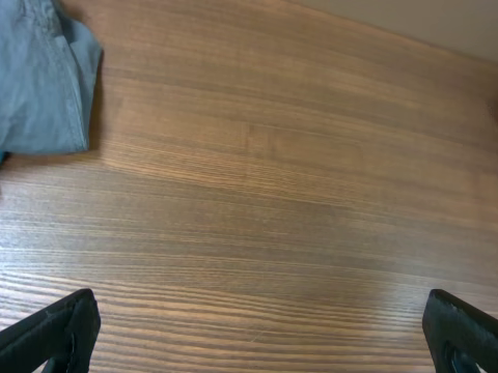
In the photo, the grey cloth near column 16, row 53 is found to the left of the gripper.
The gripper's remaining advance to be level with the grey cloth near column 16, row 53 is 27.4 cm.
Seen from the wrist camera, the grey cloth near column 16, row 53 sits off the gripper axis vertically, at 4.7 cm up.
